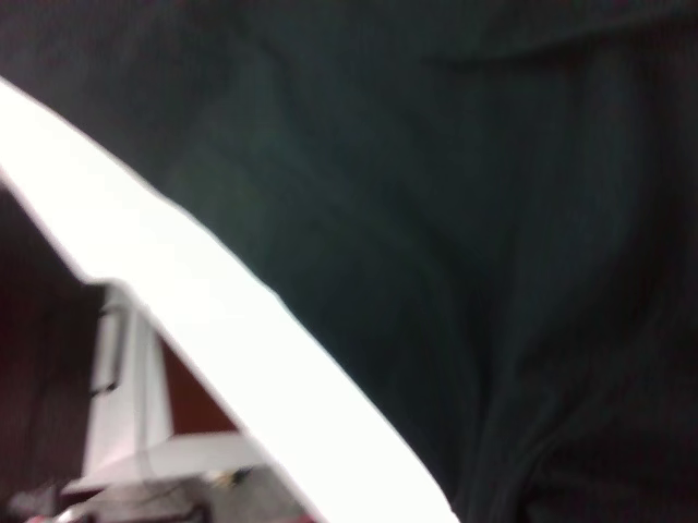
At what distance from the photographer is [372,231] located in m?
0.29

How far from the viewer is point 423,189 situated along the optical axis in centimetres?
28.7

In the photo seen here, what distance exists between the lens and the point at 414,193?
0.29 m

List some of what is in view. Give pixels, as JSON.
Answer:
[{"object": "white furniture leg", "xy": [109, 360]}]
